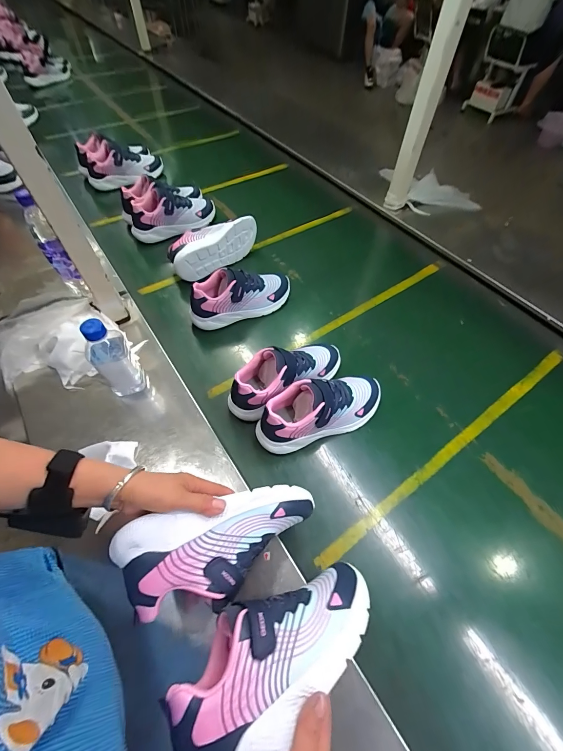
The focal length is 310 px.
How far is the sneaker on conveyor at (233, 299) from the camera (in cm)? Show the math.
Opposite edges: (190, 308), (289, 280)
True size parallel to the image plane: about 23.8 cm
Size in the image = sqrt((289 - 190)^2 + (308 - 280)^2) = 103 px
Depth = focal length * true size / size in the image = 310 * 23.8 / 103 = 71.6 cm
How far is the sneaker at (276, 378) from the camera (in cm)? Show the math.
Opposite edges: (228, 409), (337, 348)
True size parallel to the image plane: about 23.9 cm
Size in the image = sqrt((337 - 228)^2 + (409 - 348)^2) = 125 px
Depth = focal length * true size / size in the image = 310 * 23.9 / 125 = 59.3 cm
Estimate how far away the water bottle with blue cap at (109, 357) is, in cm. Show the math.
Opposite edges: (88, 318), (132, 395)
True size parallel to the image plane: about 15.1 cm
Size in the image = sqrt((132 - 88)^2 + (395 - 318)^2) = 89 px
Depth = focal length * true size / size in the image = 310 * 15.1 / 89 = 52.6 cm
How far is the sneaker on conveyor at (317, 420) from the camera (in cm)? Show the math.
Opposite edges: (255, 432), (380, 388)
True size parallel to the image plane: about 23.7 cm
Size in the image = sqrt((380 - 255)^2 + (432 - 388)^2) = 133 px
Depth = focal length * true size / size in the image = 310 * 23.7 / 133 = 55.2 cm
